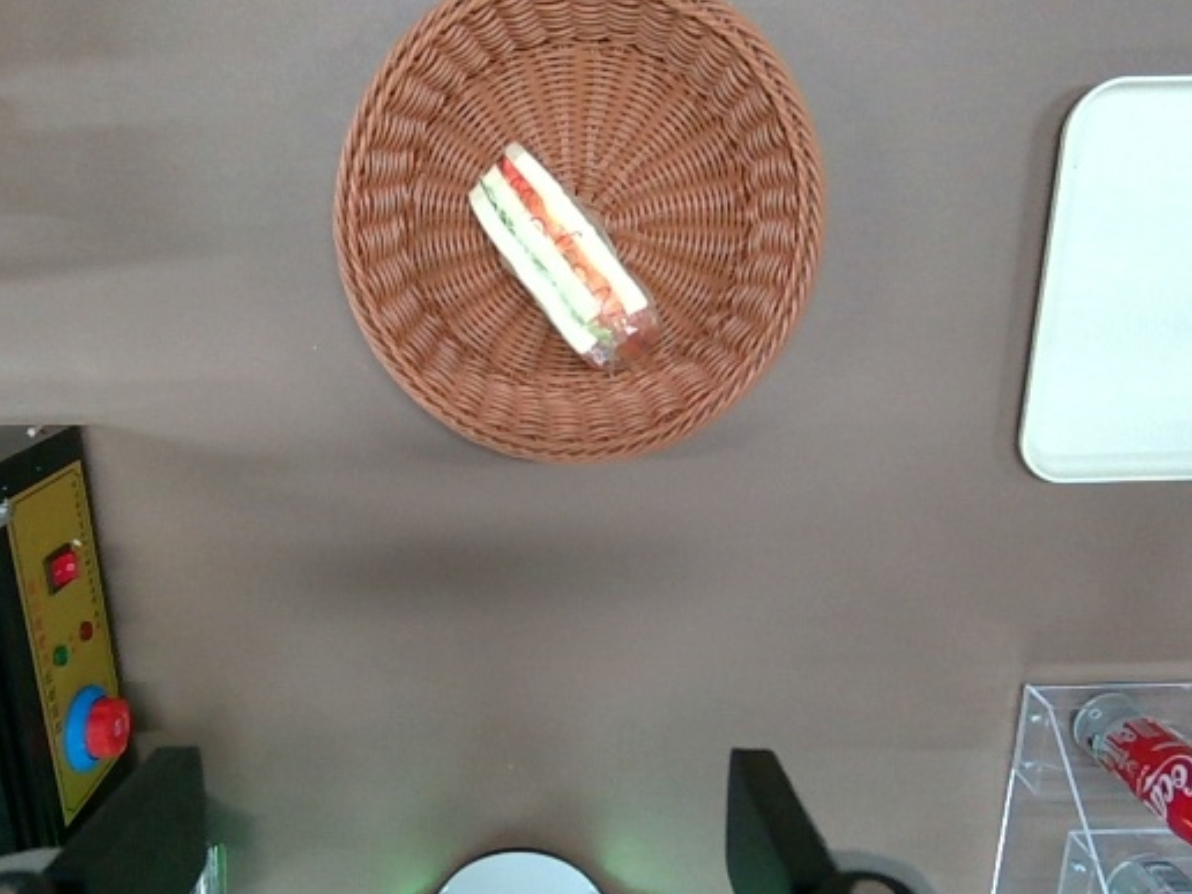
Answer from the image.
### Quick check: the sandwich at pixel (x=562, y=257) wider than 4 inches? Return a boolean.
false

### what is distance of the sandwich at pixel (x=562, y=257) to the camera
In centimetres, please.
That's 50.4 centimetres.

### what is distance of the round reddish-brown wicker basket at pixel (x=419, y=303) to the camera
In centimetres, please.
Approximately 58.8 centimetres.

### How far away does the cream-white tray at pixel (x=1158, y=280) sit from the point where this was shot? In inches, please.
The cream-white tray at pixel (x=1158, y=280) sits about 23.7 inches away.

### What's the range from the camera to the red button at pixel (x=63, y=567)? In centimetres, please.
Looks like 59.2 centimetres.

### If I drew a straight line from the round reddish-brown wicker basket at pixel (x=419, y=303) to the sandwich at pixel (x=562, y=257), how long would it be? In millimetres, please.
Roughly 125 millimetres.

